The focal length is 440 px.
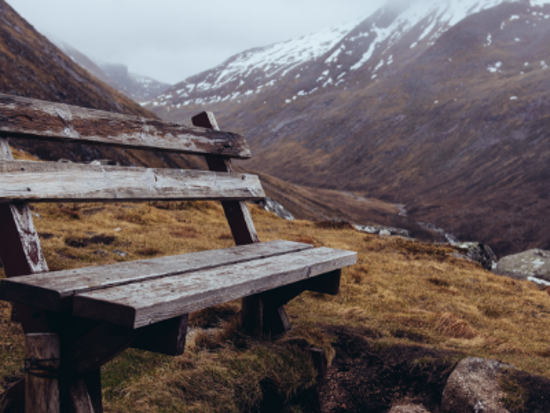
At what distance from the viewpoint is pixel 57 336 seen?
2.52 meters

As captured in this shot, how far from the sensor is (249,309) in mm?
4399

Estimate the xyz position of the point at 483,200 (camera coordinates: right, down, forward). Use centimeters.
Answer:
(3152, -93, 6392)

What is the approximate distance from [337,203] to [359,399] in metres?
63.4

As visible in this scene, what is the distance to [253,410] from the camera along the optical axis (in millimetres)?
3516

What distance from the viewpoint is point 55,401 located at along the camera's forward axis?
8.38 feet

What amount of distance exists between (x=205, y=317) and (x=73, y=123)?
2.83 metres

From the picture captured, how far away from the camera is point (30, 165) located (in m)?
2.79

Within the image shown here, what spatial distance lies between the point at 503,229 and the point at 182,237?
175ft

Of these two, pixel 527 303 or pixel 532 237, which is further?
pixel 532 237

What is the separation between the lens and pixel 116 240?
1009 cm

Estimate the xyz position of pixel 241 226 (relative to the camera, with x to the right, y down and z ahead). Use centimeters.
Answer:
(-35, 21, 471)

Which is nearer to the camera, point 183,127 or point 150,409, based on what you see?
point 150,409

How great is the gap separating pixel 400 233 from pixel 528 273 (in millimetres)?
12719

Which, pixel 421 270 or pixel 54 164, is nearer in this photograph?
pixel 54 164

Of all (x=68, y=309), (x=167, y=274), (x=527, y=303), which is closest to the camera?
(x=68, y=309)

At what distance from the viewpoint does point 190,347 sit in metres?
4.05

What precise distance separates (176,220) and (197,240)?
145 inches

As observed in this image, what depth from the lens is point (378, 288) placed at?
908cm

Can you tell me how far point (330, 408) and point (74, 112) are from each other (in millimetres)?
3163

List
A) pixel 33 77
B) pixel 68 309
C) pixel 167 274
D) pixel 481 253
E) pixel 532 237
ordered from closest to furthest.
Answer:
1. pixel 68 309
2. pixel 167 274
3. pixel 481 253
4. pixel 33 77
5. pixel 532 237

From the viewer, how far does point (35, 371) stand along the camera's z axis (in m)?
2.53

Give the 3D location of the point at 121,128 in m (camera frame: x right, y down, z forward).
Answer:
(-1.18, -0.60, 3.50)
